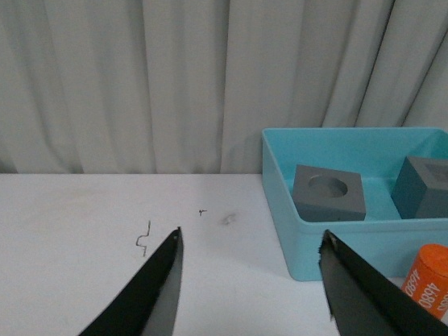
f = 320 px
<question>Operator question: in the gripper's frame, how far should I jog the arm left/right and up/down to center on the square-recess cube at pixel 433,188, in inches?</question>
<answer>Right: 11 in and down: 7 in</answer>
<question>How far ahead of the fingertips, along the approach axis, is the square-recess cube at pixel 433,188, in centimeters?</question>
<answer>27 cm</answer>
